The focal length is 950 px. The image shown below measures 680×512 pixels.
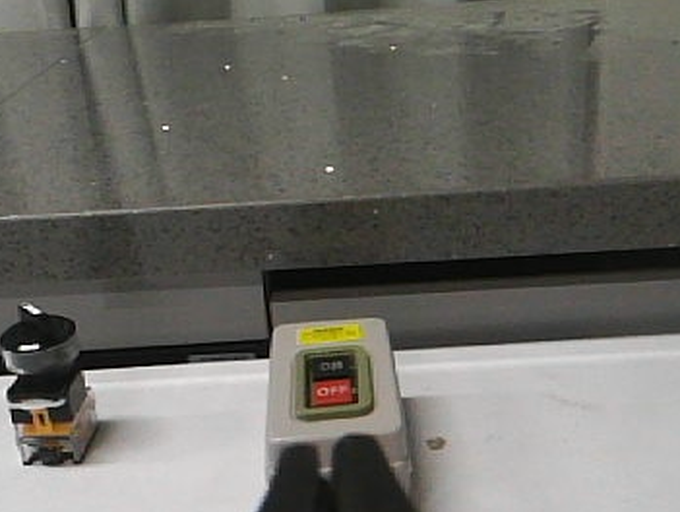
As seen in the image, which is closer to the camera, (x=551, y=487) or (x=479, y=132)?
(x=551, y=487)

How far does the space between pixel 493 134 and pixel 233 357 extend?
8.20 inches

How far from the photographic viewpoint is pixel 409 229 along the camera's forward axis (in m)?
0.501

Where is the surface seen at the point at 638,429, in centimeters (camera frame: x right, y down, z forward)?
(14.0, 8.2, 45.4)

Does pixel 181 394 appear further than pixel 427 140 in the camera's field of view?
No

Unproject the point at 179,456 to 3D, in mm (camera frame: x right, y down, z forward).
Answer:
(-77, 96, 458)

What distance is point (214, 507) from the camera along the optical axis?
42.1 cm

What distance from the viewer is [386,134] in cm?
60.3

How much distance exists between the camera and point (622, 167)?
1.684ft

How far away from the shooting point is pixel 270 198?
504 millimetres

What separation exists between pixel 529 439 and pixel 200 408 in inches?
6.60

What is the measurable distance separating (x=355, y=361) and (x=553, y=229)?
14.3cm

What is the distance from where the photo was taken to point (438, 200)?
0.495 meters

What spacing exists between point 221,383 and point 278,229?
0.297 feet

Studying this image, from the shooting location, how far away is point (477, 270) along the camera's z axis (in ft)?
1.743

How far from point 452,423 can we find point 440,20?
584 mm

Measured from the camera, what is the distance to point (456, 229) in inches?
19.74

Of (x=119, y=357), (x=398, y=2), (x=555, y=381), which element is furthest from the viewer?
(x=398, y=2)

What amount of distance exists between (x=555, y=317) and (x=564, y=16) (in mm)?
489

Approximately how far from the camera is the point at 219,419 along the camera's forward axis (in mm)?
484

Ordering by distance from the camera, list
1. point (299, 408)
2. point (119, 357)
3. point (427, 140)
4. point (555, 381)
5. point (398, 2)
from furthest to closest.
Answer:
point (398, 2)
point (427, 140)
point (119, 357)
point (555, 381)
point (299, 408)

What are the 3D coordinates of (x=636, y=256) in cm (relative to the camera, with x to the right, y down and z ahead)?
(16.3, 0.1, 52.9)

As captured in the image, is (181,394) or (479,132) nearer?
(181,394)
